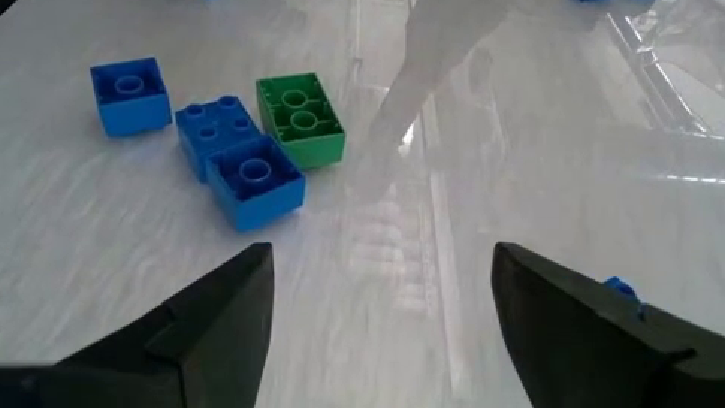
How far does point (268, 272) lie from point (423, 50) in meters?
0.257

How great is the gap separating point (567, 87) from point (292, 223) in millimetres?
209

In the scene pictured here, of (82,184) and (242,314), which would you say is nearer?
(242,314)

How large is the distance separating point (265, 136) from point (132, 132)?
0.072 metres

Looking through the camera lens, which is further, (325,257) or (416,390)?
(325,257)

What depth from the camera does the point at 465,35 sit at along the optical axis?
0.339 metres

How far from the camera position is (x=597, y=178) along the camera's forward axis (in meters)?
0.266

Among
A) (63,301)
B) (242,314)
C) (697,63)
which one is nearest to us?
(242,314)

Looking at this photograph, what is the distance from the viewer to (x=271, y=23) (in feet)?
1.032

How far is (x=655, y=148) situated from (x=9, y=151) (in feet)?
1.128

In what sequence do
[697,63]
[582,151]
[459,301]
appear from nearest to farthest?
[459,301] < [582,151] < [697,63]

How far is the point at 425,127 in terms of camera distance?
0.887 feet

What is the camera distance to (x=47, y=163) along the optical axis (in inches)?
8.46

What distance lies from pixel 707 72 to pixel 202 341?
0.409m

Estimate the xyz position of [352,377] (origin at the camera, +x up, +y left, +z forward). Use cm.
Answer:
(-6.3, 0.4, 17.8)

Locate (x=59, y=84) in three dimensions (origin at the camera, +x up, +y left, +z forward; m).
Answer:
(0.065, 0.165, 0.249)

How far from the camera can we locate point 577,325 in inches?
3.02

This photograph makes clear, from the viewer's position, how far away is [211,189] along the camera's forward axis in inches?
8.32

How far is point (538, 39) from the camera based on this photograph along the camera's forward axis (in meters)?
0.351

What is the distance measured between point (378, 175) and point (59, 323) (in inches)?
5.93

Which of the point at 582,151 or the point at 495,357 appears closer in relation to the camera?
the point at 495,357

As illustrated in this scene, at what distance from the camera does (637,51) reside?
0.359m

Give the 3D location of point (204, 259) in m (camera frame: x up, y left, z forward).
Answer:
(-0.023, 0.066, 0.198)
